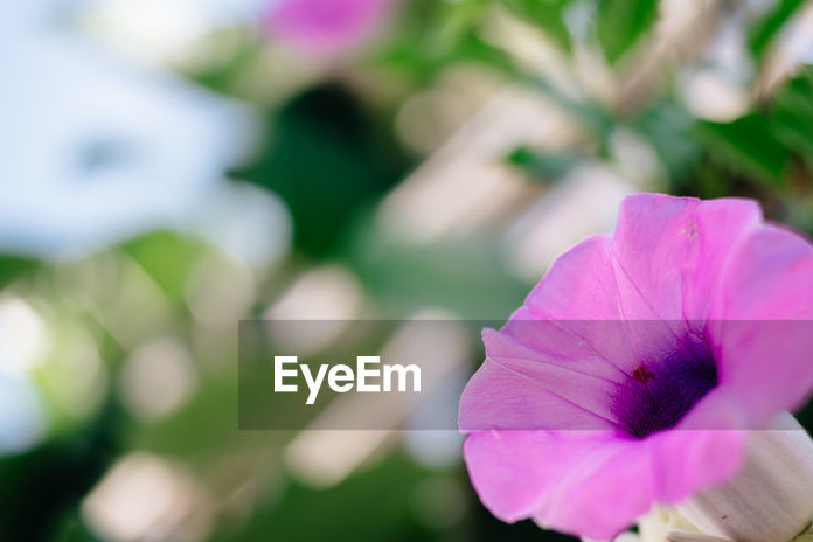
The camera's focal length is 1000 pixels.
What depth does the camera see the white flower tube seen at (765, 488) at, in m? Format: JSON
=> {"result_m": 0.138}
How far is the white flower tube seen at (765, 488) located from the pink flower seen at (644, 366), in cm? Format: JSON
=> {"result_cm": 2.4}
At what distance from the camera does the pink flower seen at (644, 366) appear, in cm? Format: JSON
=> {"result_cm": 14.6}
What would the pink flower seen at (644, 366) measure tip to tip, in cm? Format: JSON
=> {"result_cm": 5.8}
